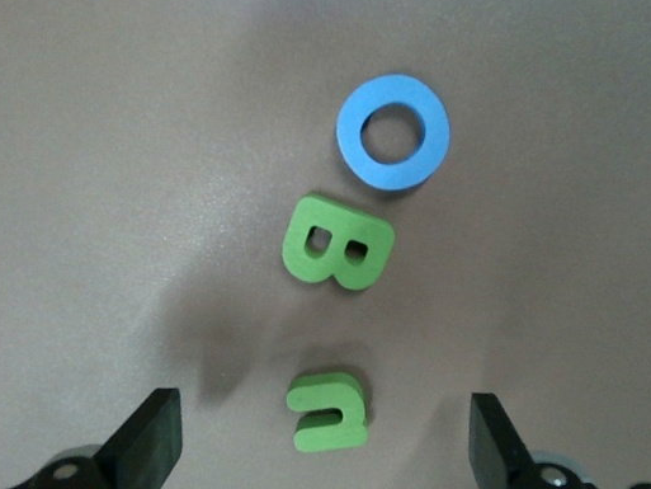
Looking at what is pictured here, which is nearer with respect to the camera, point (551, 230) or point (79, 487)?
point (79, 487)

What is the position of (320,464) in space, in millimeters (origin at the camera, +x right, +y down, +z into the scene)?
(-2, 75, 170)

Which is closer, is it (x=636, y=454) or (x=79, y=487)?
(x=79, y=487)

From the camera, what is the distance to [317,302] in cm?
15.9

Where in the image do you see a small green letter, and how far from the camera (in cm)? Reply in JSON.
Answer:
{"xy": [328, 410], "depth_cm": 16.6}

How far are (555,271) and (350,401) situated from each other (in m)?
0.077

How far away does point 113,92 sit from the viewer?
0.150 meters

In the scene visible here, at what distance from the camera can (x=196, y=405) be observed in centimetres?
16.8

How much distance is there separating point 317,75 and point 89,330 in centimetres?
10.9

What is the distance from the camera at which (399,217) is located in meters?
0.152

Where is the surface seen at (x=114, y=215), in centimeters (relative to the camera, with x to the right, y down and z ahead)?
(-6.5, -0.9, 15.7)

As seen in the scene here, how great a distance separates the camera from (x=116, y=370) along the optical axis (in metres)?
0.167

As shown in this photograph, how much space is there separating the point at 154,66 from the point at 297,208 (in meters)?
0.060

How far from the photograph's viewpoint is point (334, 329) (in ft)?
0.526

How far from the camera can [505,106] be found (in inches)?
5.69

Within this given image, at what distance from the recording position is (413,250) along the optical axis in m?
0.154

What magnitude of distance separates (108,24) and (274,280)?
91mm

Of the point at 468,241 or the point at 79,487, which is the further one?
the point at 468,241
